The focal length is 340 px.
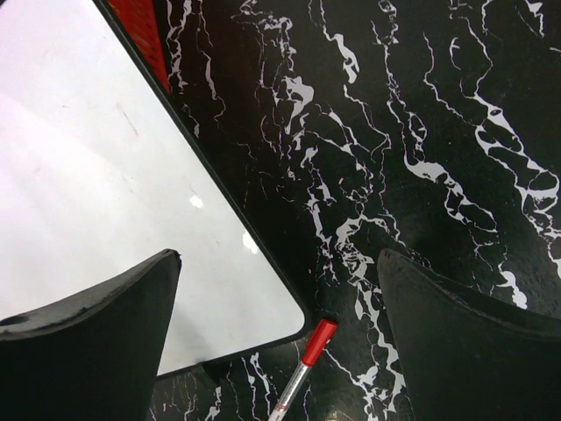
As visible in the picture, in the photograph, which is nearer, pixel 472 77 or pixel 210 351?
pixel 472 77

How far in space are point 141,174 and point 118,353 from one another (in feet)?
0.536

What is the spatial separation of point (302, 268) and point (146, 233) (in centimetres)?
13.7

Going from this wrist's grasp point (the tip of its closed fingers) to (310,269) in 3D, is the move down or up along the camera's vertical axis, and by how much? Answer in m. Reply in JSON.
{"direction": "down", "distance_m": 0.030}

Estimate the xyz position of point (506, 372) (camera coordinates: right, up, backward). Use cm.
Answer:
(4.3, -3.0, -6.5)

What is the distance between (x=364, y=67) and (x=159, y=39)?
260 millimetres

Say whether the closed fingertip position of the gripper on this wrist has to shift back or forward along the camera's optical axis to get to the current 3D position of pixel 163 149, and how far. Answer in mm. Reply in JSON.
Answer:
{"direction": "forward", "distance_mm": 72}

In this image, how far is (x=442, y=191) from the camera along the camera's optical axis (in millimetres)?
271

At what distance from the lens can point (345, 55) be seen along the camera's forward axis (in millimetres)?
314

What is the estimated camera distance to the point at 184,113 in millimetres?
386

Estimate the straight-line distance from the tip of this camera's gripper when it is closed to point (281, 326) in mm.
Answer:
142

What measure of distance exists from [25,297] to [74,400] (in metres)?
0.312

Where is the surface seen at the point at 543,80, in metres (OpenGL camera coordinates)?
(0.191, 0.098, -0.249)

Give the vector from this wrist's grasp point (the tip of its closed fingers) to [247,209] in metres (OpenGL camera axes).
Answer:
(-0.034, 0.024, -0.192)

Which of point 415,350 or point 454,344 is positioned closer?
point 454,344

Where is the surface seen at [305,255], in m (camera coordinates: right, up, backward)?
(0.019, -0.038, -0.313)

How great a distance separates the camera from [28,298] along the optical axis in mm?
315

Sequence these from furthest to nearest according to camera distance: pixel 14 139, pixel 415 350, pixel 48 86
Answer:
1. pixel 14 139
2. pixel 48 86
3. pixel 415 350

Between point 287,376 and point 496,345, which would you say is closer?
point 496,345

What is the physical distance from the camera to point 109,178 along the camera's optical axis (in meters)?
0.239

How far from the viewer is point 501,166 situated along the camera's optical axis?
0.838ft

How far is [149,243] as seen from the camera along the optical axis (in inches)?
10.20

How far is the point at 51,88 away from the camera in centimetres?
21.4

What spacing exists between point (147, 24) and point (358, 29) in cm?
25.0

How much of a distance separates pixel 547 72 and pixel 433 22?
9.5 centimetres

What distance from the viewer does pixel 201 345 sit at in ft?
0.988

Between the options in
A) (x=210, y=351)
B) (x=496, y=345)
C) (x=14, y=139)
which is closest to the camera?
(x=496, y=345)
